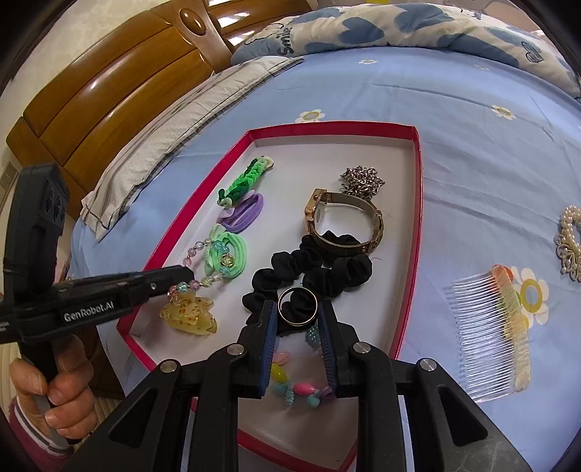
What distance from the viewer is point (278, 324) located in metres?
0.128

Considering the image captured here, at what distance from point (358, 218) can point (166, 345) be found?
0.634 feet

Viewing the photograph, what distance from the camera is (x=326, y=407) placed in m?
0.104

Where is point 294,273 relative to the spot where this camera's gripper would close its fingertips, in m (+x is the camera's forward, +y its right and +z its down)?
(0.019, -0.002, -0.020)

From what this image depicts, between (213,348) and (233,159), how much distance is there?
0.215m

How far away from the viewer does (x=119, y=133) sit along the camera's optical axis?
1.733ft

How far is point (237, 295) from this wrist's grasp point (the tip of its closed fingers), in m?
0.058

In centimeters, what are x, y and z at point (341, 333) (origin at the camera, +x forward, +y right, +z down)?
(9.3, 2.0, 3.7)

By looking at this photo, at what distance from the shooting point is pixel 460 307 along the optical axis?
109mm

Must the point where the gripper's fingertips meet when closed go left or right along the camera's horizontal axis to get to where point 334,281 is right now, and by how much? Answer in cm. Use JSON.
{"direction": "right", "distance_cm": 2.2}

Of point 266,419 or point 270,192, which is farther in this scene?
point 270,192

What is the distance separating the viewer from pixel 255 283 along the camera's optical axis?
0.485 feet

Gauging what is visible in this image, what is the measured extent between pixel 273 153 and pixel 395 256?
7.65 inches

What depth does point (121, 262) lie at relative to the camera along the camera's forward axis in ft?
0.823

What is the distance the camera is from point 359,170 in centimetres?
19.3

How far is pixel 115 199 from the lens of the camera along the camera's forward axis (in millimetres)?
343

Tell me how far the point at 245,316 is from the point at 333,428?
9.7 centimetres

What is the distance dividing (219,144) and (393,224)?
1.040ft

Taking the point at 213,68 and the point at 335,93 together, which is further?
the point at 213,68

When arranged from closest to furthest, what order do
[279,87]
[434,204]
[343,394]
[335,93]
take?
[343,394] < [434,204] < [335,93] < [279,87]

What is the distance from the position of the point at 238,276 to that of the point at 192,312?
4.9 cm

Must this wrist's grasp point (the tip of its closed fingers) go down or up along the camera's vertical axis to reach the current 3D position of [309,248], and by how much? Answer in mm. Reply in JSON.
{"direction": "up", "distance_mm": 37}

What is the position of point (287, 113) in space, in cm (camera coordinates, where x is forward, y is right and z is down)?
(32.2, -1.4, -22.6)

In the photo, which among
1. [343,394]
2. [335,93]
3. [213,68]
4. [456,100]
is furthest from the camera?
[213,68]

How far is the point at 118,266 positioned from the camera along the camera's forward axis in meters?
0.249

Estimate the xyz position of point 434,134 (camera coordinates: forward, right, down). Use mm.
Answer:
(195, 159, -132)
